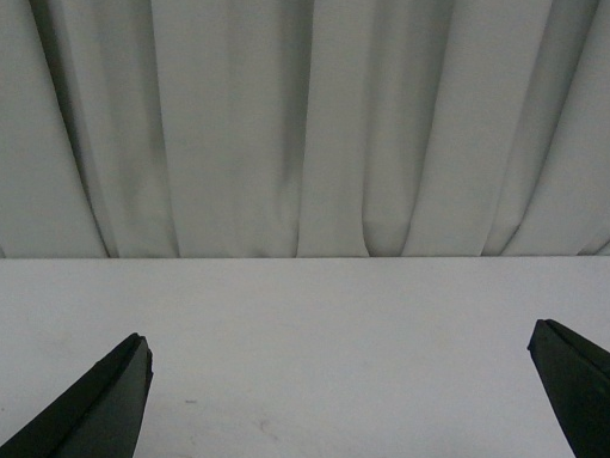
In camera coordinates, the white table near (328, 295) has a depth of twenty-one inches.
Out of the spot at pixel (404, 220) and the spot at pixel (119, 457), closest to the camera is the spot at pixel (119, 457).
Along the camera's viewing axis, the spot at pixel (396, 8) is seventeen inches out.
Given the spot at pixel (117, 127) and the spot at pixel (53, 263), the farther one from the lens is the spot at pixel (53, 263).
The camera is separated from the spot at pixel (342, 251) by twenty-three inches.
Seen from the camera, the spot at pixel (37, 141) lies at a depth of nineteen inches.
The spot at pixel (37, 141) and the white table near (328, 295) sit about fourteen inches from each other.
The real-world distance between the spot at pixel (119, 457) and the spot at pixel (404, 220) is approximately twenty inches.
